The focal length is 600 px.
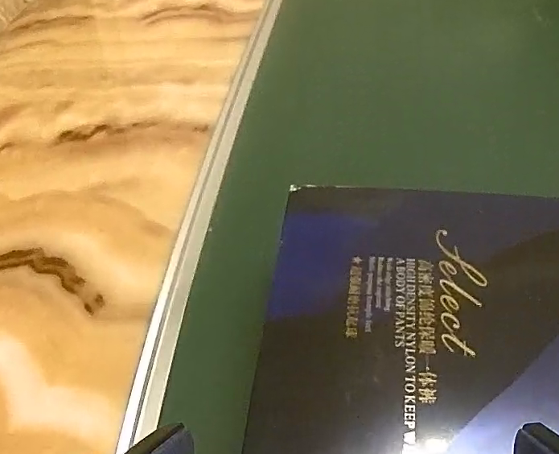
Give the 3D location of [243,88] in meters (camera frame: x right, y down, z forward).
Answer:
(-0.031, -0.113, 0.486)

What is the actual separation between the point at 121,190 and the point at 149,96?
0.125 m

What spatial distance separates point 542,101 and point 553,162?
8.2 centimetres

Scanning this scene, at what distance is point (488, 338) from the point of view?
0.225 metres

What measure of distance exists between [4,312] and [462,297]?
27.7 cm

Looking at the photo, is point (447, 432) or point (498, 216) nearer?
point (447, 432)

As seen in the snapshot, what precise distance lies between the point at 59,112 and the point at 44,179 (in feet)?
0.326

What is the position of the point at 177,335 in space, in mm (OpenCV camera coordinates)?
(-55, 56, 314)

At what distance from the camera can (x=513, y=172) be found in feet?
1.266

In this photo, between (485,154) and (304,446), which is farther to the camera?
(485,154)

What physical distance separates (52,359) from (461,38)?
17.42 inches

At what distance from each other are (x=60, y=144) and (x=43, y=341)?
0.669 ft

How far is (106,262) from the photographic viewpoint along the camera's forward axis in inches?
14.78

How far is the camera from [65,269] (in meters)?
0.375

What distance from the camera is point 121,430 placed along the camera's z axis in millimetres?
272

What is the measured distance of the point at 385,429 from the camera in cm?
20.2

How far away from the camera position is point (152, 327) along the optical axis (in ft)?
1.036

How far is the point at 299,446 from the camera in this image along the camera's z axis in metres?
0.202

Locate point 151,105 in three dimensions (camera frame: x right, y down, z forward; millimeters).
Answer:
(-111, -105, 505)

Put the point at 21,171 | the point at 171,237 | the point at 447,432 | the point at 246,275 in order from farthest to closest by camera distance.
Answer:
the point at 21,171 > the point at 171,237 > the point at 246,275 > the point at 447,432

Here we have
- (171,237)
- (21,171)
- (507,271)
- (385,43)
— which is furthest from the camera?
(385,43)

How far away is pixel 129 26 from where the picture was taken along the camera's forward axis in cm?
63.9
